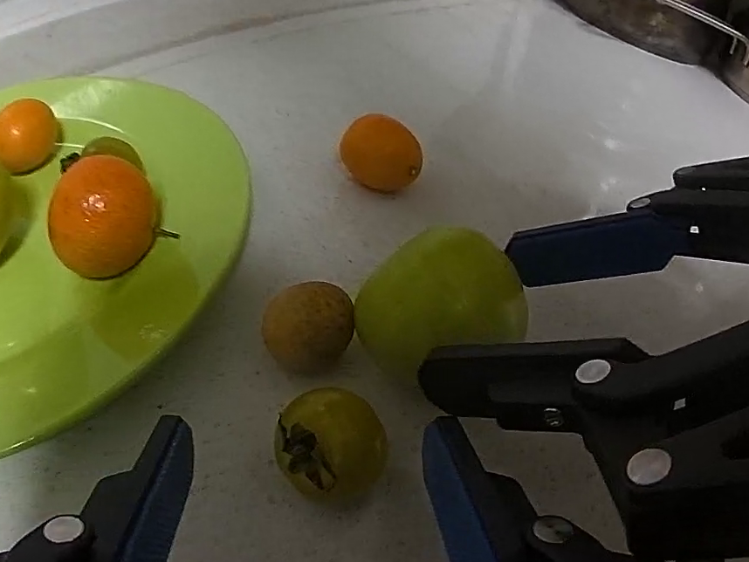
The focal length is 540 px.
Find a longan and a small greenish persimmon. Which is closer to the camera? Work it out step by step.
Longan: pixel (307, 327), depth ≈ 15.1 cm
Small greenish persimmon: pixel (332, 441), depth ≈ 12.3 cm
Comparison: 12.3 < 15.1
Answer: small greenish persimmon
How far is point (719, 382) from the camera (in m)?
0.070
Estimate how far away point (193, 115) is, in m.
0.227
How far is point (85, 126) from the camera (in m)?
0.236
